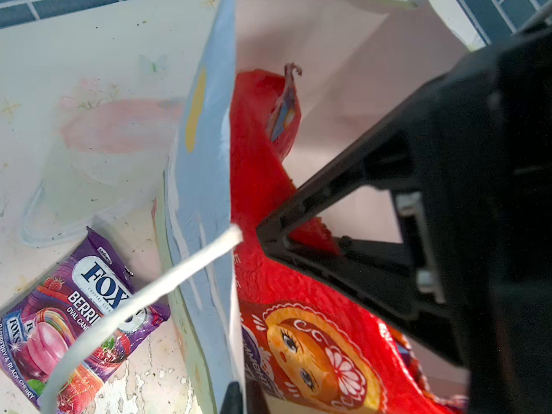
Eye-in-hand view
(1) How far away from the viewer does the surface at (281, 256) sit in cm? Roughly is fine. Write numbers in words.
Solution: thirteen centimetres
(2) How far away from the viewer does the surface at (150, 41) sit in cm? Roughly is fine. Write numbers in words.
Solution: forty-two centimetres
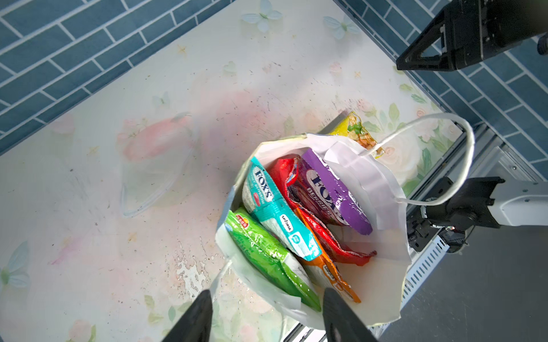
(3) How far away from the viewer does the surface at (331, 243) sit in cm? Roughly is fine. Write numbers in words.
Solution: twenty-five centimetres
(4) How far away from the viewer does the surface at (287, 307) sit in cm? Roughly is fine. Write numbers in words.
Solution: twenty centimetres
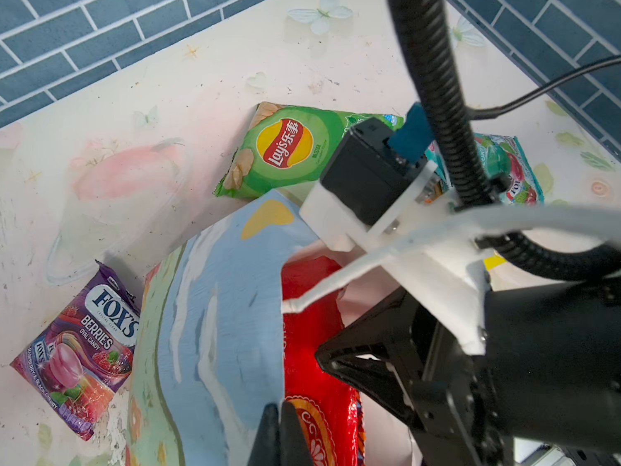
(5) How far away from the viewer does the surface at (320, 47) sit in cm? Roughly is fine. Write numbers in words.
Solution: fifty-two centimetres
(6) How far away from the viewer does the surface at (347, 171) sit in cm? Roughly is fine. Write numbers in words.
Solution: twelve centimetres
